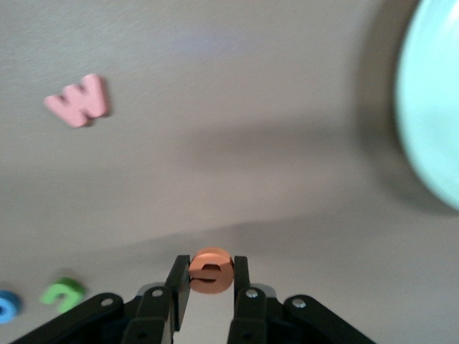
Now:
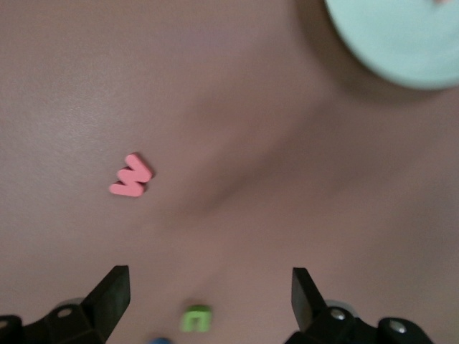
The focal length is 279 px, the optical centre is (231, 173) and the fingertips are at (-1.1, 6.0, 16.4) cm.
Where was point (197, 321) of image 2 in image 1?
[62, 298]
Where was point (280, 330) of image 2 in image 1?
out of view
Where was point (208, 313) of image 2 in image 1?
[79, 295]
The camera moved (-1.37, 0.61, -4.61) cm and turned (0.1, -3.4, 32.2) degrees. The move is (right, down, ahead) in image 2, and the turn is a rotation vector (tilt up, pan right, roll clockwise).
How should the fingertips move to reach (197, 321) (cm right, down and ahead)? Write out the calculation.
Same point in image 1: (62, 298)
Lens distortion: small
Without the rotation = (62, 298) rotated by (-0.1, 3.4, -32.2) degrees = (172, 360)
Shift in y = 360 − 321 = 39 px
Pixels from centre = 360 − 173 = 187 px
Depth = (focal length × move down − pixels from centre × move ahead) / shift = (279 × 0.61 − 187 × (-4.61)) / 39 = (170.19 − (-862.07)) / 39 = 1032.26 / 39 = 26.5 cm
Right of the camera ≈ -3.3 cm
Down from the camera ≈ 14.4 cm
From the fingertips = (right, down, depth) − fingertips = (-3.3, 14.4, 26.5) − (-1.1, 6.0, 16.4) = (-2.2, 8.4, 10.1) cm
Between the fingers? no
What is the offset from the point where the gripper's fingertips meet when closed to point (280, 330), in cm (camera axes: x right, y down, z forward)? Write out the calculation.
Same point in image 1: out of view, so can't triangulate
Depth ≈ 28.5 cm
Right of the camera ≈ 5.0 cm
Down from the camera ≈ 16.3 cm
From the fingertips = (right, down, depth) − fingertips = (5.0, 16.3, 28.5) − (-1.1, 6.0, 16.4) = (6.1, 10.3, 12.1) cm
Between the fingers? no
